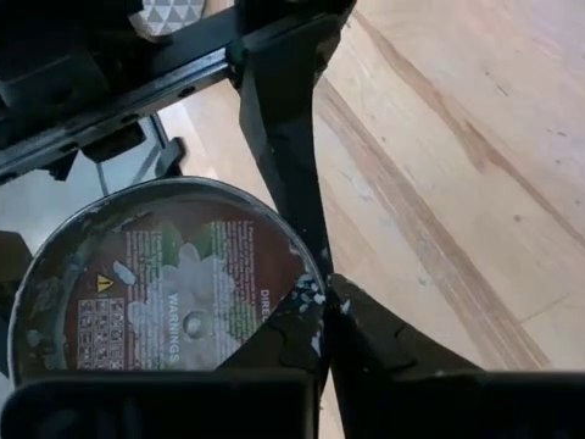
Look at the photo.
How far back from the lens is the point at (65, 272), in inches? 4.4 inches
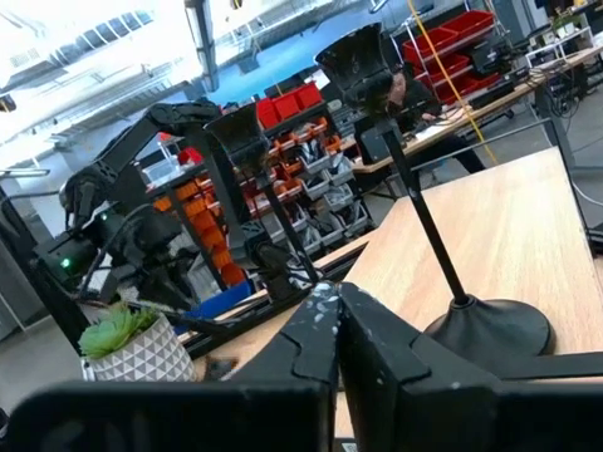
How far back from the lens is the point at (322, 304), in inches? 3.5 inches
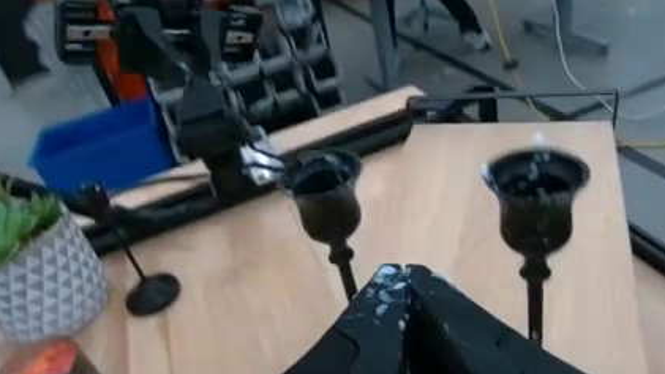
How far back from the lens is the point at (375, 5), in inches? 106.9 inches
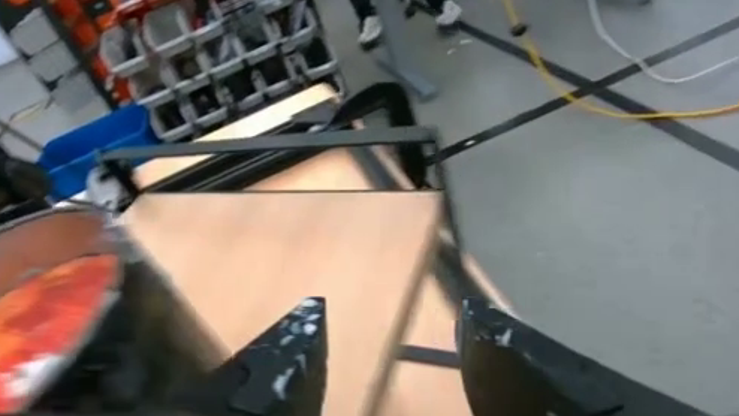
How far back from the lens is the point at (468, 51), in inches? 113.6 inches
